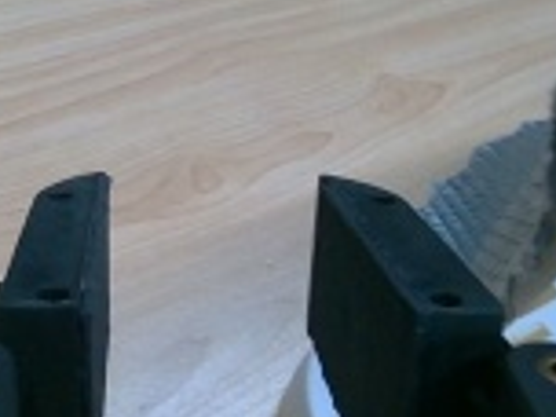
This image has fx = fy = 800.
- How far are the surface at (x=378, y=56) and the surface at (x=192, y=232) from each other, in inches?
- 5.5in
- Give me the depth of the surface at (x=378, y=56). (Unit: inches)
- 14.3in
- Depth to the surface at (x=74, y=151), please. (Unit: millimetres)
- 282mm
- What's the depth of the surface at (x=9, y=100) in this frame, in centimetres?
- 29.2cm
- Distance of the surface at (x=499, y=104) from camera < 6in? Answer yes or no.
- No
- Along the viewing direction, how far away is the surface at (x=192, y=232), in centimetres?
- 27.0cm
